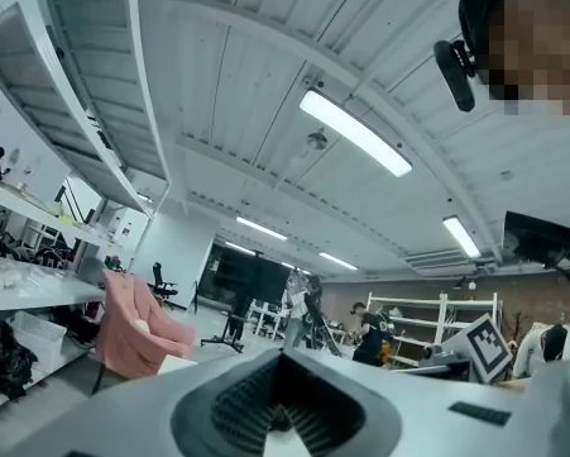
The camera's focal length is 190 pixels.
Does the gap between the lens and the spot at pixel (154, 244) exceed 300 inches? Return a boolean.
false

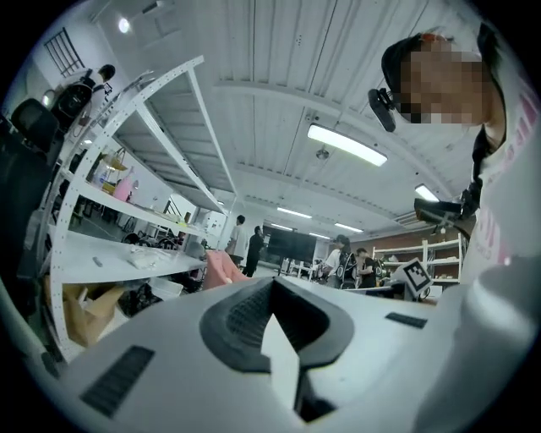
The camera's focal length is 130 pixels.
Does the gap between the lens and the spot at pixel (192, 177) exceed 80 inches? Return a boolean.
false

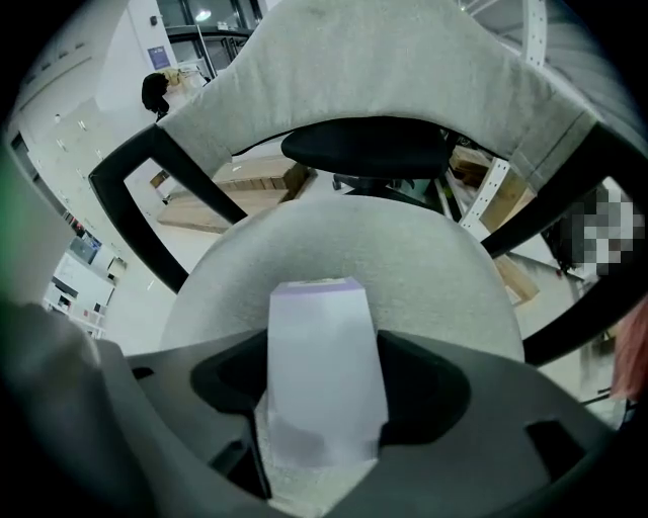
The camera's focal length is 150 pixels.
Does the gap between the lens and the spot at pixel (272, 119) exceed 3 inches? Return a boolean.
true

